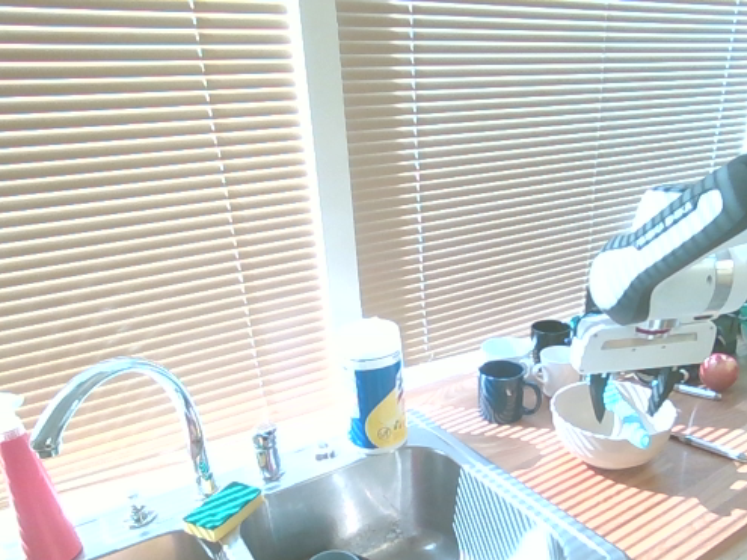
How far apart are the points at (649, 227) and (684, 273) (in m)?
0.084
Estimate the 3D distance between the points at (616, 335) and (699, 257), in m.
0.258
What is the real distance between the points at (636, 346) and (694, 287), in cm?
18.5
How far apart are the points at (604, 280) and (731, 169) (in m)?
0.178
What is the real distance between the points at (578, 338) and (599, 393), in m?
0.101
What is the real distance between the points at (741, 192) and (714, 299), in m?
0.191
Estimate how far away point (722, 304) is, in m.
0.648
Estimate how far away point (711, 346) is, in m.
0.815
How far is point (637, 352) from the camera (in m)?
0.809
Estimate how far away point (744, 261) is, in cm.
63.2
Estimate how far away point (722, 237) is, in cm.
50.4
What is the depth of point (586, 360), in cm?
80.5
